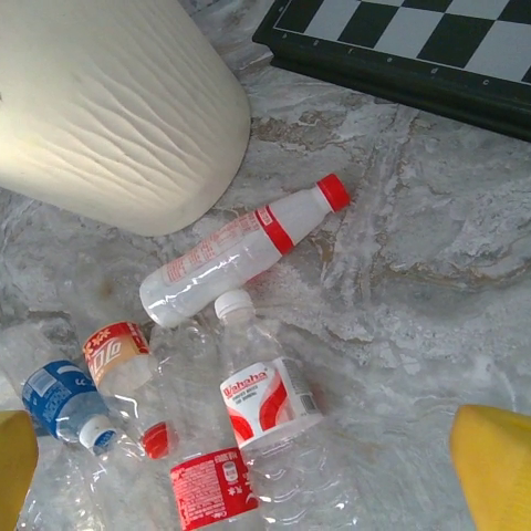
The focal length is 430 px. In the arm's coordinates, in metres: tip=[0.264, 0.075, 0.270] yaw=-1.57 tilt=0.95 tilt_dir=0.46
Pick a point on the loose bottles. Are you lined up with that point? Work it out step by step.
Loose bottles: pixel (266, 404)
Going straight down, the gripper lands at: (443, 429)
Error right in the picture ≈ -0.103 m
Error up in the picture ≈ 0.019 m
Picture right, in the arm's axes = (cos(yaw), sin(yaw)) = (cos(-1.57), sin(-1.57)) = (0.001, -1.000)
Picture up, in the arm's axes = (-sin(yaw), cos(yaw)) = (1.000, 0.001)
Move = error right × picture right + error up × picture up = -0.103 × (0.001, -1.000) + 0.019 × (1.000, 0.001) = (0.019, 0.103) m
Target = tip + move = (0.264, 0.075) + (0.019, 0.103) = (0.283, 0.178) m
Length of the move = √(0.019² + 0.103²) = 0.105 m
Lined up (within 0.02 m)? 0.105 ≥ 0.02, so no
